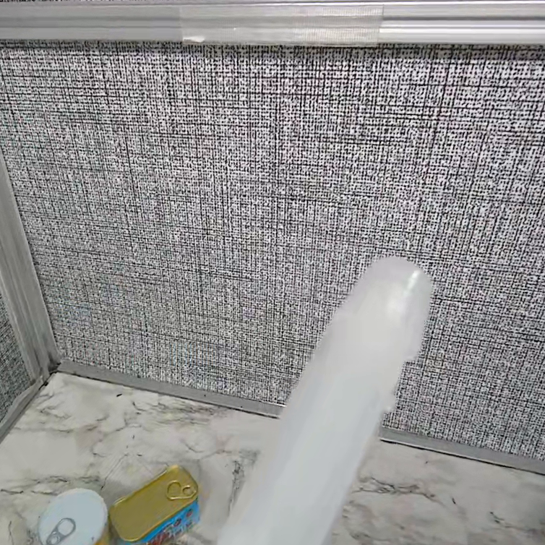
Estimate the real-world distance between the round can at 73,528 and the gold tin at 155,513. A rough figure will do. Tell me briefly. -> Just about 9 cm.
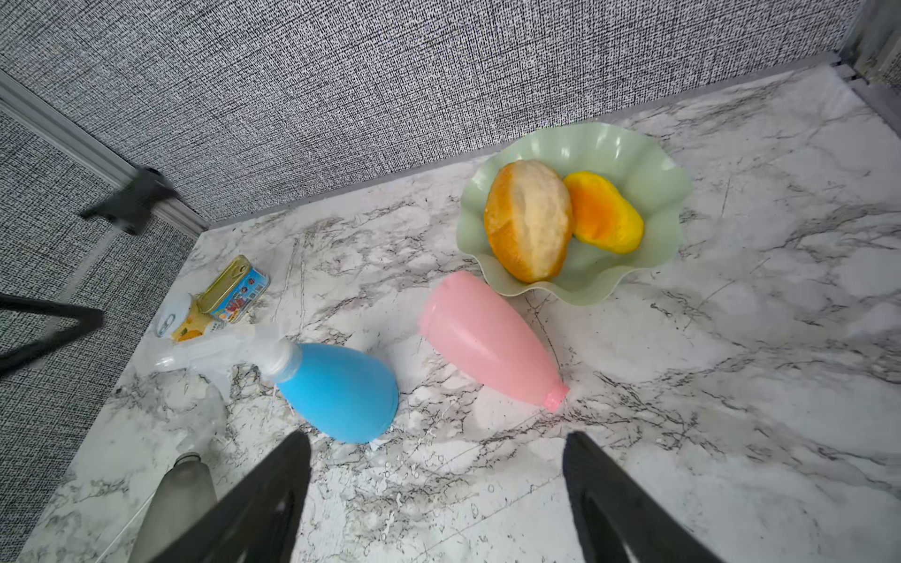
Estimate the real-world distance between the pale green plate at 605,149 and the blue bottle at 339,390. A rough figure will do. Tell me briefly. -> Just about 37 cm.
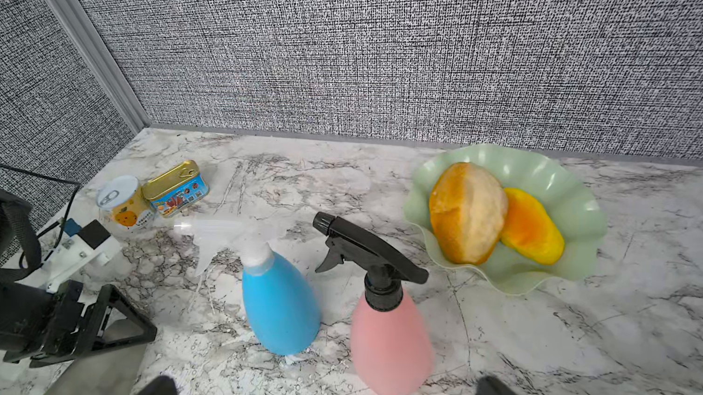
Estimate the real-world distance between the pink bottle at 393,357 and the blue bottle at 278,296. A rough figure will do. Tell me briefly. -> Just about 12 cm.
